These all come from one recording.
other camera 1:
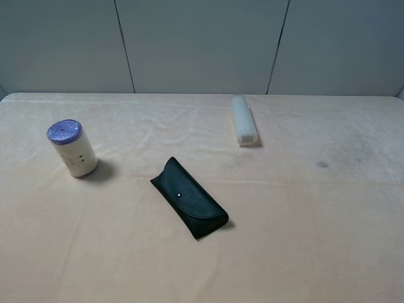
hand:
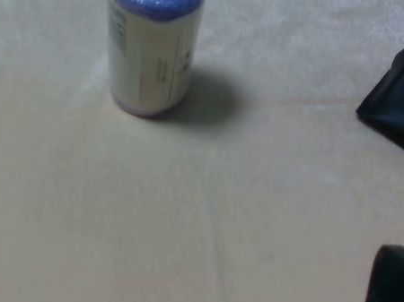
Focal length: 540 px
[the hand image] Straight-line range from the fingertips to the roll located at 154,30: 23.7 cm.
